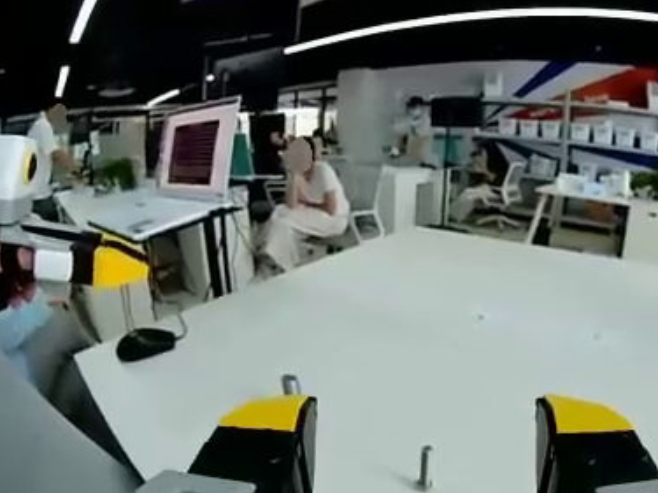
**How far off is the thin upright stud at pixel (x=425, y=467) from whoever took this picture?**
28.3 cm

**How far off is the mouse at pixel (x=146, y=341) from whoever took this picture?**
54.6 cm

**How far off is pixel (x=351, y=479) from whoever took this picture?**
31.5 cm

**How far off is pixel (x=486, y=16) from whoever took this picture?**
304.3 cm

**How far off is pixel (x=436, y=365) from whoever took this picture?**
50.0 cm

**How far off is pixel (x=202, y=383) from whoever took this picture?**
48.1 cm

